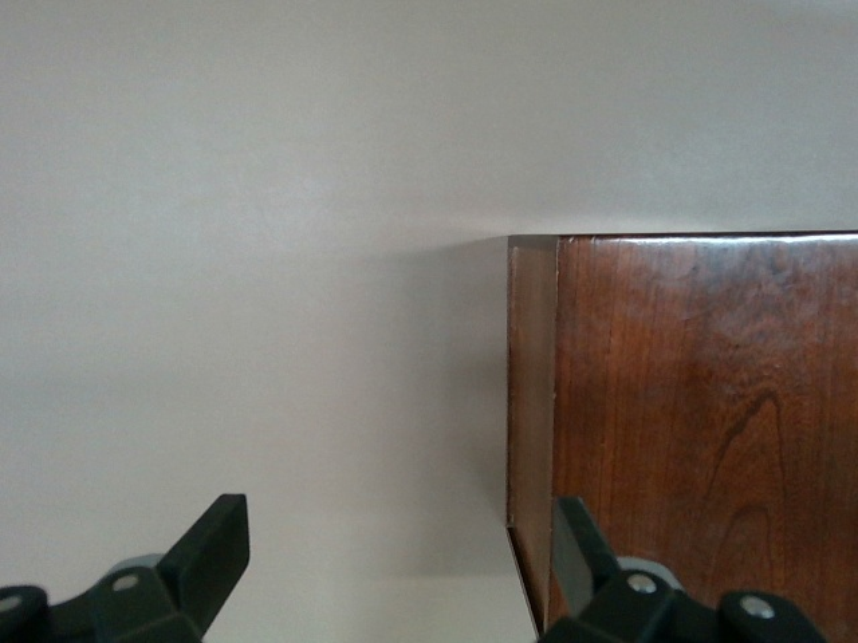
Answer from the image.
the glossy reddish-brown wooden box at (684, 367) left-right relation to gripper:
right
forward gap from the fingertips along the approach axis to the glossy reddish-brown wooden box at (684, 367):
21.1 centimeters
